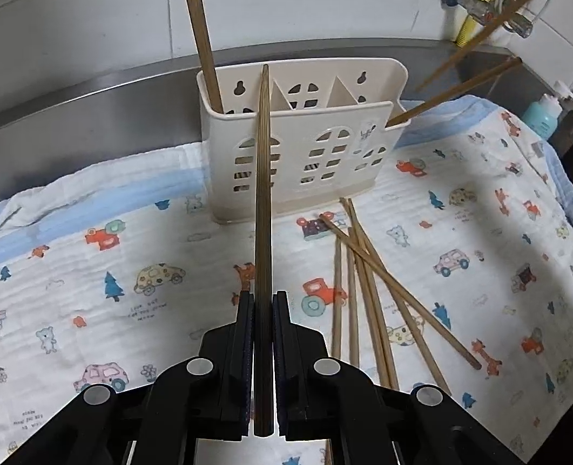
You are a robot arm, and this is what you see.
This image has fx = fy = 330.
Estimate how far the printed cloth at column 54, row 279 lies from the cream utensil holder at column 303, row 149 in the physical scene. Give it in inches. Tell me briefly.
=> Just about 10.5 in.
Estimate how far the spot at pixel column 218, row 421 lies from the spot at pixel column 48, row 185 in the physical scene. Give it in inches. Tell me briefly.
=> Just about 12.9 in.
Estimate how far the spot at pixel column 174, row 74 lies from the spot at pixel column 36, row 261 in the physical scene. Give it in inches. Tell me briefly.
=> Just about 9.3 in.
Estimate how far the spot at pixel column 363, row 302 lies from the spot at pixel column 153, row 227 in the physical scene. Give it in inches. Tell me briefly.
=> Just about 8.7 in.
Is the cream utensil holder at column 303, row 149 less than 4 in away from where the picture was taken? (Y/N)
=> N.
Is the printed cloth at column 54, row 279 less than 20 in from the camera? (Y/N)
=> Y.
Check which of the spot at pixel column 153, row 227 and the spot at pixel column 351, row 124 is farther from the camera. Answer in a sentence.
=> The spot at pixel column 153, row 227 is farther.
